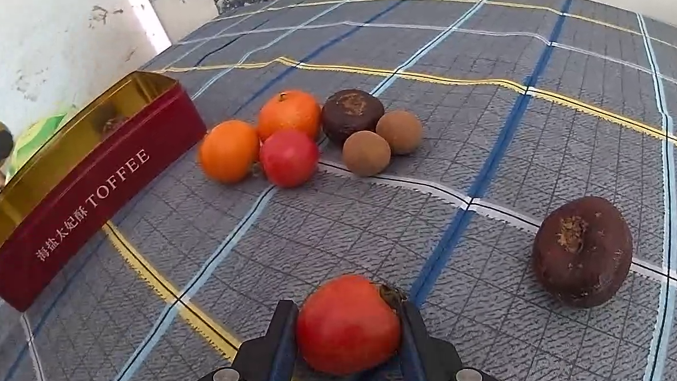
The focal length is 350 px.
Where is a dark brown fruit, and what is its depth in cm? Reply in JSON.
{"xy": [582, 251], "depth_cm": 10.0}
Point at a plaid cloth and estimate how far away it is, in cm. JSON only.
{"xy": [544, 106], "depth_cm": 19.1}
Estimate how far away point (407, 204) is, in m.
0.165
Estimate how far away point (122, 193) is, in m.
0.228
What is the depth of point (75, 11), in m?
0.707
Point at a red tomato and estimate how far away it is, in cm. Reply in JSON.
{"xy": [348, 323], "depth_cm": 10.3}
